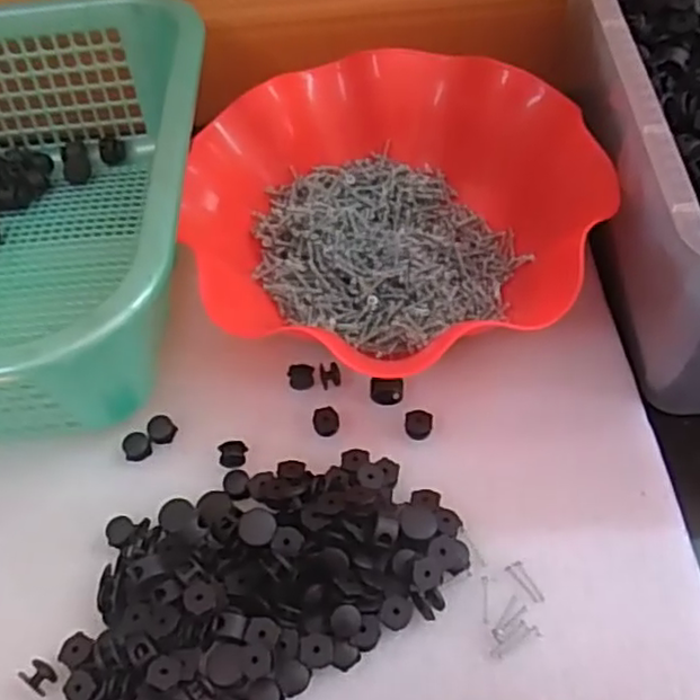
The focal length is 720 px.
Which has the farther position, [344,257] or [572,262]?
[344,257]

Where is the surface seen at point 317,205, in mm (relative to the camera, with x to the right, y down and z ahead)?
(-19, -83, 417)

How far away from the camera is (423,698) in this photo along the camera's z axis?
0.290m

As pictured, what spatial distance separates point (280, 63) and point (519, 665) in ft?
1.304

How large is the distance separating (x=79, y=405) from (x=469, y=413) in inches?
7.51

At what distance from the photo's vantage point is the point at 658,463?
0.339m

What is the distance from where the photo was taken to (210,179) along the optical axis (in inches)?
16.86

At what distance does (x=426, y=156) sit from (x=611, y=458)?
217 mm

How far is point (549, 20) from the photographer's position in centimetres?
46.2

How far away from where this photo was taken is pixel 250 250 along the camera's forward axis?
42.0 cm

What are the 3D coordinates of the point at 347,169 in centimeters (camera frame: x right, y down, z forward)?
(-0.1, -11.2, 44.7)

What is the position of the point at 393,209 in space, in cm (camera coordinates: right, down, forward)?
(2.6, -8.4, 42.8)

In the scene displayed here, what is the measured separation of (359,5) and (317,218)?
0.560 feet

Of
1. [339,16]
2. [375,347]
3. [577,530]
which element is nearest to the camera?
[577,530]

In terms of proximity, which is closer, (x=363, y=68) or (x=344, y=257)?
(x=344, y=257)

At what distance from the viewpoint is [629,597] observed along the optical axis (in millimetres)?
307

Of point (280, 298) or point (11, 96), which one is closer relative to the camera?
point (280, 298)

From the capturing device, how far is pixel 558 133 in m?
0.390

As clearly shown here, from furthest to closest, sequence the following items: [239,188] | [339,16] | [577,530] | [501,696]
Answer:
[339,16]
[239,188]
[577,530]
[501,696]

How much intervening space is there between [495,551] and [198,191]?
10.27 inches

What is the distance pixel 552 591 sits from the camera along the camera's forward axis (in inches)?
12.17

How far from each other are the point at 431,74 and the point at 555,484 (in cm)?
25.5

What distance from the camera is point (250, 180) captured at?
437 mm
